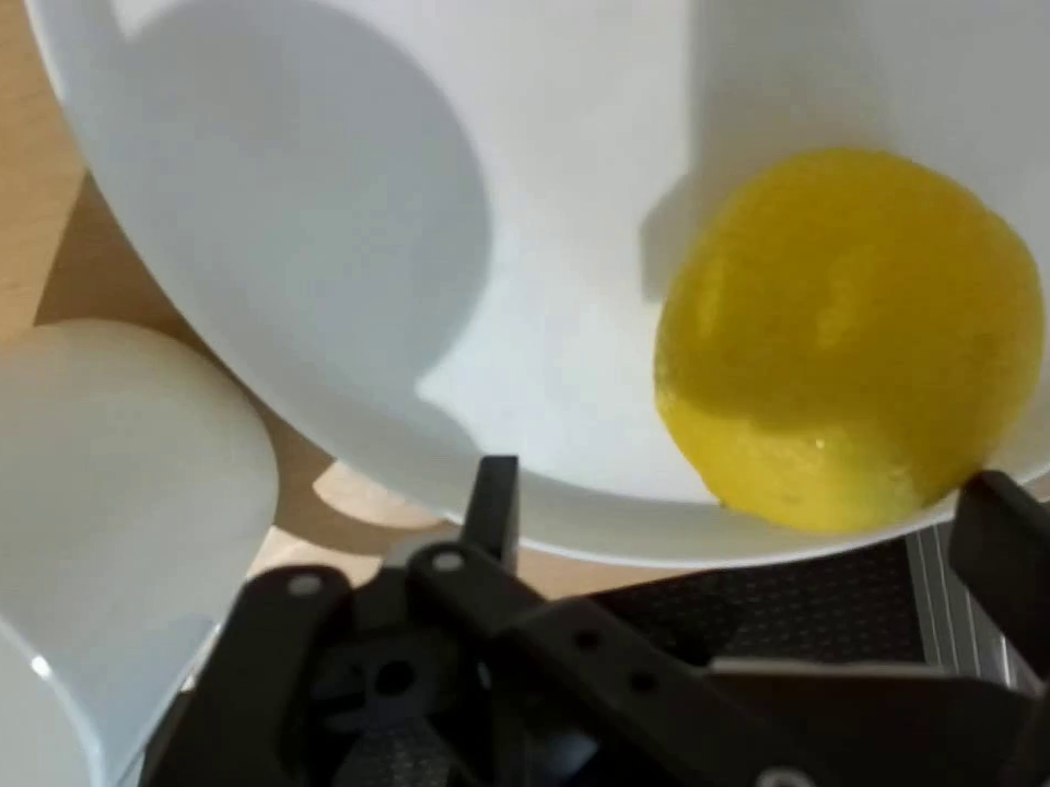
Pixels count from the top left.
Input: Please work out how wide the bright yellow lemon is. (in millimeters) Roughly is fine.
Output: 69
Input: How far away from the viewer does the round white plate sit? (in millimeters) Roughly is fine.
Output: 188
